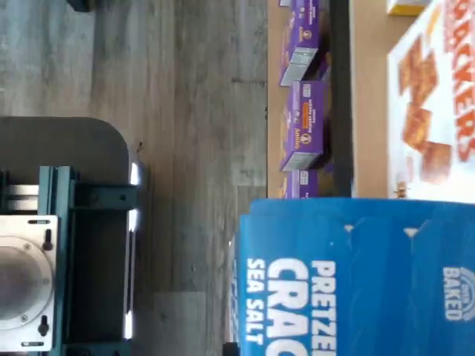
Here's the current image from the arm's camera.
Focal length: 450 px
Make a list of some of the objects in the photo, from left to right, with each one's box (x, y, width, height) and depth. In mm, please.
- purple snack box: [280, 81, 49, 90], 811 mm
- purple snack box: [280, 170, 38, 29], 796 mm
- purple snack box: [281, 0, 45, 86], 842 mm
- yellow and white box: [387, 0, 88, 202], 275 mm

